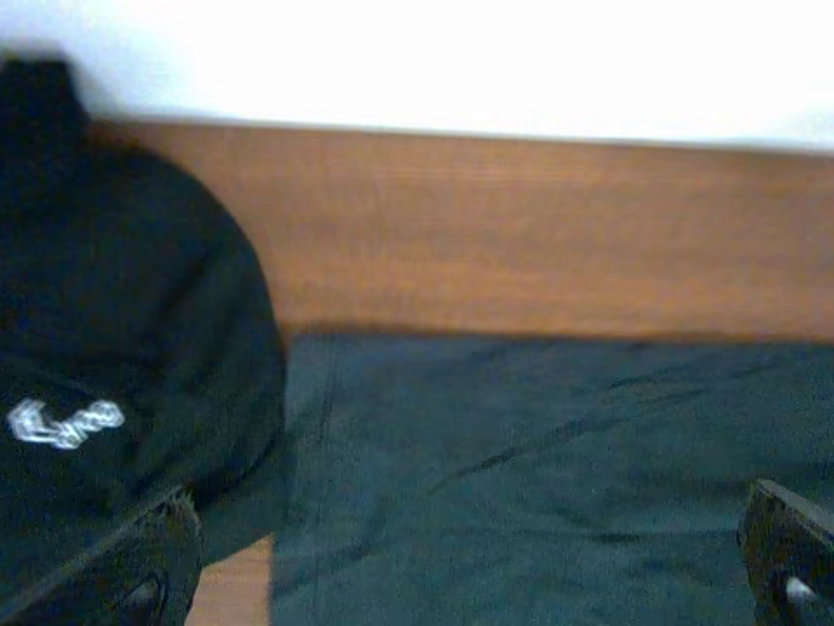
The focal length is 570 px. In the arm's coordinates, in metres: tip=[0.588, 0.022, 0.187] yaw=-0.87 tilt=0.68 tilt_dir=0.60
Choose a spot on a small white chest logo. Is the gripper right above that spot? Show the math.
Small white chest logo: pixel (33, 426)
Where the gripper would land: (439, 462)
Gap right in the picture ≈ -0.192 m
Gap up in the picture ≈ 0.016 m
Picture right, in the arm's axes = (cos(yaw), sin(yaw)) = (cos(-0.87), sin(-0.87)) = (0.645, -0.764)
Picture up, in the arm's axes = (-sin(yaw), cos(yaw)) = (0.764, 0.645)
Move = gap right × picture right + gap up × picture up = -0.192 × (0.645, -0.764) + 0.016 × (0.764, 0.645) = (-0.112, 0.157) m
New position = tip + move = (0.588, 0.022) + (-0.112, 0.157) = (0.476, 0.179) m
Distance to move = √((-0.112)² + 0.157²) = 0.193 m
Lined up (within 0.02 m)? 0.193 ≥ 0.02, so no
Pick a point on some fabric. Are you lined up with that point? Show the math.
Fabric: pixel (525, 472)
Where the gripper would land: (439, 462)
Gap right in the picture ≈ 0.045 m
Gap up in the picture ≈ -0.004 m
Picture right, in the arm's axes = (cos(yaw), sin(yaw)) = (cos(-0.87), sin(-0.87)) = (0.645, -0.764)
Picture up, in the arm's axes = (-sin(yaw), cos(yaw)) = (0.764, 0.645)
Move = gap right × picture right + gap up × picture up = 0.045 × (0.645, -0.764) + (-0.004) × (0.764, 0.645) = (0.026, -0.037) m
New position = tip + move = (0.588, 0.022) + (0.026, -0.037) = (0.614, -0.015) m
Distance to move = √(0.026² + (-0.037)²) = 0.045 m
Lined up (within 0.02 m)? 0.045 ≥ 0.02, so no
